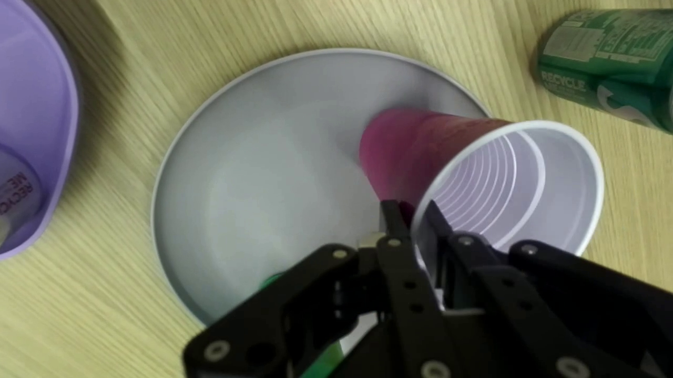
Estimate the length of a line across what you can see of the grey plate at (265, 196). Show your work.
Actual size ~ 23.3 cm
Edge pixels: (154, 237), (451, 79)
Size in the image = sqrt((451 - 154)**2 + (237 - 79)**2) = 336 px
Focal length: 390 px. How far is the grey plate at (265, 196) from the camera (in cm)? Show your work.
Depth = focal length * actual size / size in the image = 390 * 23.3 / 336 = 27.0 cm
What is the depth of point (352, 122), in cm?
25.7
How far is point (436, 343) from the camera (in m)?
0.08
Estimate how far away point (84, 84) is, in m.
0.23
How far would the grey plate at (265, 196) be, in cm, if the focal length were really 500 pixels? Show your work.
Depth = focal length * actual size / size in the image = 500 * 23.3 / 336 = 34.7 cm
